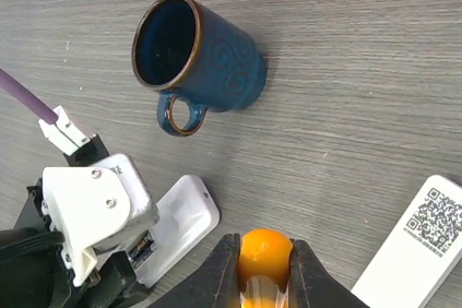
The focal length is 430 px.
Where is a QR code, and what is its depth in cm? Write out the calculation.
Pixel: (440, 220)
Opposite edges: (423, 243), (453, 201)
Apparent span = √((453 - 423)² + (243 - 201)²) = 52 px
Physical span ≈ 2.7 cm
Distance from the camera = focal length × physical span / apparent span = 430 × 2.7 / 52 = 22.3 cm
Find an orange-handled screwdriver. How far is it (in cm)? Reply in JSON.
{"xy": [264, 287], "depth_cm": 12.8}
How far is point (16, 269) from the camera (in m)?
0.25
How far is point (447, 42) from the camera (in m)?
0.25
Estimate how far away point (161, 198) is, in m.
0.38
